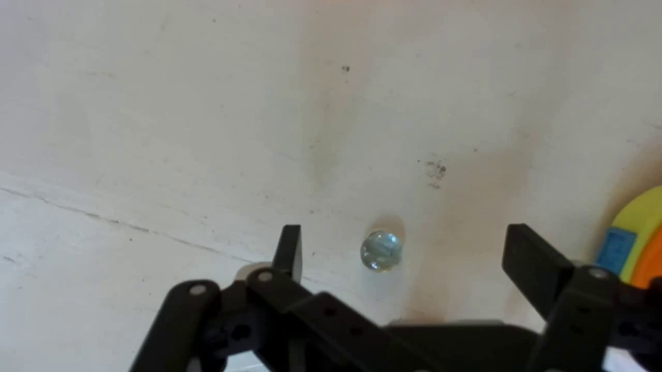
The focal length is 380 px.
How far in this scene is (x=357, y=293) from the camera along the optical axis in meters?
0.184

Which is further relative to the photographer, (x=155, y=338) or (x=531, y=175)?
(x=531, y=175)

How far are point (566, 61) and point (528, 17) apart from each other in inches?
1.04

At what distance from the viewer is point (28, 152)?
6.52 inches

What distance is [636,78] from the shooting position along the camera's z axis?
0.171 m

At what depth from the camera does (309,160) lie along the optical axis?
17.1 cm

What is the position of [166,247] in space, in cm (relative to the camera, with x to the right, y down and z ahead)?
(-7.8, 2.7, 17.6)

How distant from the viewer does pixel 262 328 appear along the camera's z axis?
0.116 m

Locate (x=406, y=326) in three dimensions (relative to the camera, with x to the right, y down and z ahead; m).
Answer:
(0.018, 0.035, 0.096)

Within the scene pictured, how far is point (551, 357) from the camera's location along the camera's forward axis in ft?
0.244

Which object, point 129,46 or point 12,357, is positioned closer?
point 129,46

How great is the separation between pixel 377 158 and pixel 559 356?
0.366 ft

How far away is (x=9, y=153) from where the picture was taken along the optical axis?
6.51 inches

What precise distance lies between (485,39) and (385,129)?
5.8 centimetres

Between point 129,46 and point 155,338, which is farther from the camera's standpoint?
point 129,46

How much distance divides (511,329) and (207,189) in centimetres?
13.2

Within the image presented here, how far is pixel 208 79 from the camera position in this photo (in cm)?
16.3

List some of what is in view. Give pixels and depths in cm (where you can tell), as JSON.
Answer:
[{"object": "white countertop", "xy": [155, 128], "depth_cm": 16.6}, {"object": "clear glass marble", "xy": [381, 251]}]
